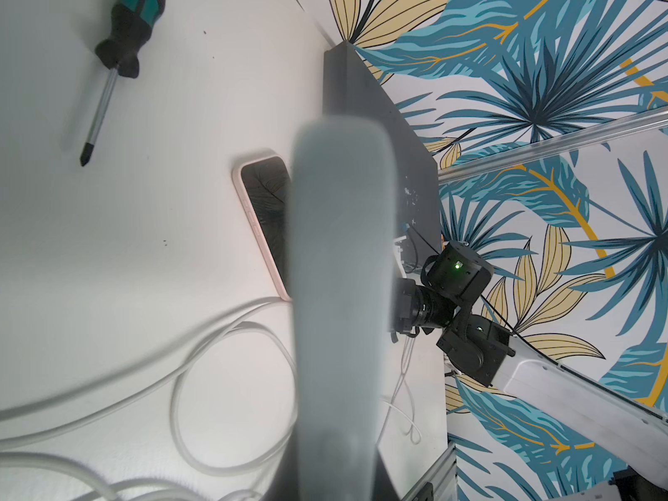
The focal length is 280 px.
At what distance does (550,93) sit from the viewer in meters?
0.609

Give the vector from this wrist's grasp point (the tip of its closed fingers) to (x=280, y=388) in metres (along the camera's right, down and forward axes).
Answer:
(-0.056, 0.090, 0.209)

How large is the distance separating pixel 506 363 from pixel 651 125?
0.703m

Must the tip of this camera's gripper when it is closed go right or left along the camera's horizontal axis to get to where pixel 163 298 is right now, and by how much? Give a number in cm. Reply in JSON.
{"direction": "left", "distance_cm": 13.2}

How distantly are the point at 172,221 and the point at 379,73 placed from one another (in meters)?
0.495

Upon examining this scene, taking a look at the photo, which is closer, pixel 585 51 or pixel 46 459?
pixel 46 459

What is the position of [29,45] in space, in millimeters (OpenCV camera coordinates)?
(-189, -119, 169)

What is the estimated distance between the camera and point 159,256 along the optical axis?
8.61 inches

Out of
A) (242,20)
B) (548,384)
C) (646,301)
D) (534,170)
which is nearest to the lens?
(242,20)

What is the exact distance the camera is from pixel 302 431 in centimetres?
6.7

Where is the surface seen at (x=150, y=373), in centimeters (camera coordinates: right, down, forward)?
(-13.6, 8.6, 20.5)

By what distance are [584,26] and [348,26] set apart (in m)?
0.392

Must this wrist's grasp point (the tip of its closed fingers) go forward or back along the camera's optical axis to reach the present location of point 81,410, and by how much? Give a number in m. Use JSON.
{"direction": "forward", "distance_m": 0.077}

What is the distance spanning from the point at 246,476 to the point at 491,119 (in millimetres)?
802

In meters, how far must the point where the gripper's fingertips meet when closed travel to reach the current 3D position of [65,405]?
0.180

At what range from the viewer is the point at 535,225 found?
0.756m

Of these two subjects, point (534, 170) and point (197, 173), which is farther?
point (534, 170)

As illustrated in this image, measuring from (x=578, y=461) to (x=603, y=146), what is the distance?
0.692 meters

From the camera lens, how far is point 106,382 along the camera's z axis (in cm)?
18.4

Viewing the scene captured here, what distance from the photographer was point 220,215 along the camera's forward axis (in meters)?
0.266

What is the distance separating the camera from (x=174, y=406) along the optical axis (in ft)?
0.709

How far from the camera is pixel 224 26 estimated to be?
0.293 metres

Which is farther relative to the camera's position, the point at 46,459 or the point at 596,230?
the point at 596,230

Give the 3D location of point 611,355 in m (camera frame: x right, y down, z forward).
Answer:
(0.608, 0.215, 0.626)

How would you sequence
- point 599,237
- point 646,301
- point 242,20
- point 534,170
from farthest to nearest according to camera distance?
1. point 534,170
2. point 599,237
3. point 646,301
4. point 242,20

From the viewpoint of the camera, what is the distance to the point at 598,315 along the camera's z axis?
0.650 m

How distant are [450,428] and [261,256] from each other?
0.777 metres
